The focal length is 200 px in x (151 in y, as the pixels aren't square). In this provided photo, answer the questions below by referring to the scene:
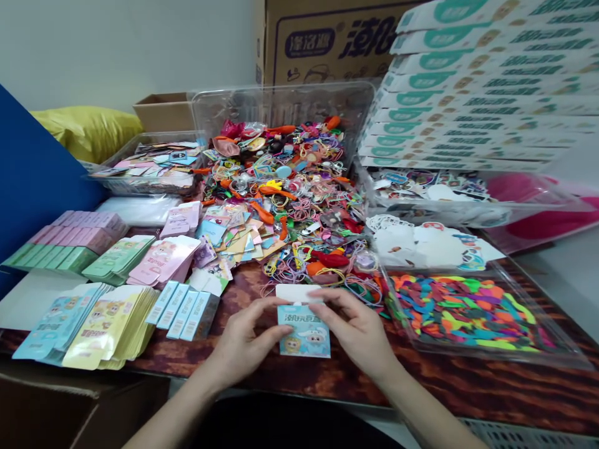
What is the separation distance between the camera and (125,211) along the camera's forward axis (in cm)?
46.4

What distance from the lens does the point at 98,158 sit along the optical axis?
0.559 m

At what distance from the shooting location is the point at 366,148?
0.559m

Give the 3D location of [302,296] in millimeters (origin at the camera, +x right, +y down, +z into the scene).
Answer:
(0, 136, 298)

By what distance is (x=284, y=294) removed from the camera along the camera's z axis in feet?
0.971

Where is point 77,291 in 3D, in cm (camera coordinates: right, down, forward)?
(-43.0, 18.0, 27.7)

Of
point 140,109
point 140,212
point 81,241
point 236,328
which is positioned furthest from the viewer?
point 140,109

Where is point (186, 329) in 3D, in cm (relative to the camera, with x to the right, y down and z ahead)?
(-17.4, 22.1, 27.3)

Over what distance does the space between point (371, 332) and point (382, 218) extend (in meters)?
0.337

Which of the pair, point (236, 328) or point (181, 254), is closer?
point (236, 328)

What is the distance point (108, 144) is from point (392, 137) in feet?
3.113

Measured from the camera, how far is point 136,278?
318mm

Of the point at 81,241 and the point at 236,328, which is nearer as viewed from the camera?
the point at 236,328

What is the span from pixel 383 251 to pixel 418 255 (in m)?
0.055

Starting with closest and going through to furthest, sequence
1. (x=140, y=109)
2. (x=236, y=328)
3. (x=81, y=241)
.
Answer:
(x=236, y=328)
(x=81, y=241)
(x=140, y=109)

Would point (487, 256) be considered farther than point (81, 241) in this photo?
Yes

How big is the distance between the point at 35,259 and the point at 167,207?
0.328 metres

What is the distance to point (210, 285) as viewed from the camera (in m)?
0.383

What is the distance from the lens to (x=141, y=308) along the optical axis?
27.9 centimetres

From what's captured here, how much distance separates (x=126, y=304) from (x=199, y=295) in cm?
12.7

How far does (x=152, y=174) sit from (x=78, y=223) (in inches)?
11.32

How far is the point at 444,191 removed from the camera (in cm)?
62.3

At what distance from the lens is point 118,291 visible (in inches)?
11.42
